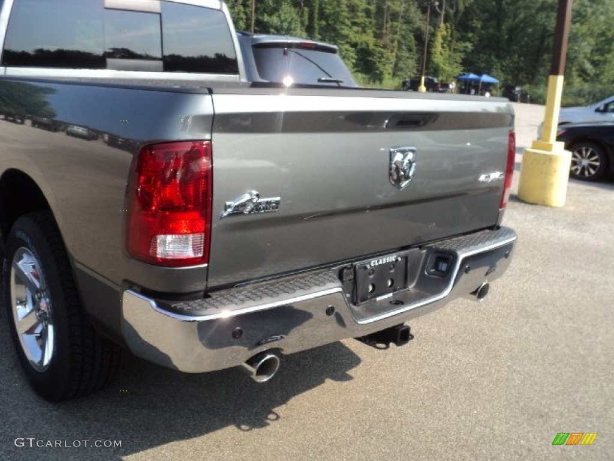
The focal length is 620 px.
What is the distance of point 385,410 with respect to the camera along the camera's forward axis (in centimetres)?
321

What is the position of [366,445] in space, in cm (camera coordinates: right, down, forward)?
(28, 100, 290)

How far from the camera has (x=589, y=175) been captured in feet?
35.6

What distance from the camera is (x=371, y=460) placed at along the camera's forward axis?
2785 millimetres

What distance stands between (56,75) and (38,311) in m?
1.44

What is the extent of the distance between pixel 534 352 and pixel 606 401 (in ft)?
2.05

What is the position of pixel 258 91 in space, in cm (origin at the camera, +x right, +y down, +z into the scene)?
(-18, -53, 237)

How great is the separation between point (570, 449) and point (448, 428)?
0.57 metres

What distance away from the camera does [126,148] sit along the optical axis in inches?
90.4

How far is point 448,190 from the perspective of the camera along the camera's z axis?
126 inches

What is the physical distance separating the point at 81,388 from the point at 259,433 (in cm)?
88

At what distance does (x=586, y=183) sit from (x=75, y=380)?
9.80m

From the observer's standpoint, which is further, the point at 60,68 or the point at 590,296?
the point at 590,296

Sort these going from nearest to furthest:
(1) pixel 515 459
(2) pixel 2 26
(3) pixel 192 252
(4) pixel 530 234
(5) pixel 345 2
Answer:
(3) pixel 192 252, (1) pixel 515 459, (2) pixel 2 26, (4) pixel 530 234, (5) pixel 345 2

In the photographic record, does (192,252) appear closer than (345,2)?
Yes

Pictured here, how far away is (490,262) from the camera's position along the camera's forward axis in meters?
3.41

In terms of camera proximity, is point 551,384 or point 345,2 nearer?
point 551,384

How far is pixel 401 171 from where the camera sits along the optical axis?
114 inches

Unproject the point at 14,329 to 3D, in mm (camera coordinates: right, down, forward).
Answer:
(-1570, 532, 3344)

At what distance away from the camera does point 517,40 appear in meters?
67.7

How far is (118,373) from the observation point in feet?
10.8

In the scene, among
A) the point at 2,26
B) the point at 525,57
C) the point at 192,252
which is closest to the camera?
the point at 192,252

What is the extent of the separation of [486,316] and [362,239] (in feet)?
6.75
